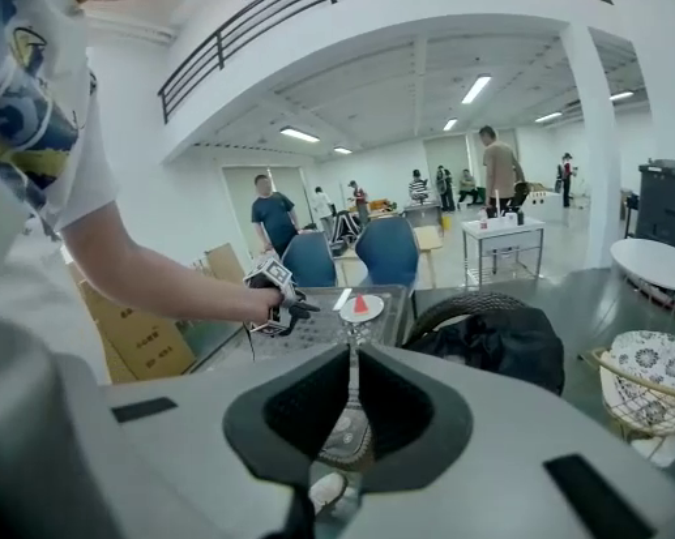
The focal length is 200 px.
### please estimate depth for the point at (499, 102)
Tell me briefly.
In this image, the depth of the point at (499, 102) is roughly 2.44 meters.

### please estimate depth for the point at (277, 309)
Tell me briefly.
In this image, the depth of the point at (277, 309) is roughly 0.43 meters.

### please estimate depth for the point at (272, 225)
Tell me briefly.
In this image, the depth of the point at (272, 225) is roughly 2.46 meters.

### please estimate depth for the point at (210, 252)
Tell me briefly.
In this image, the depth of the point at (210, 252) is roughly 3.22 meters.

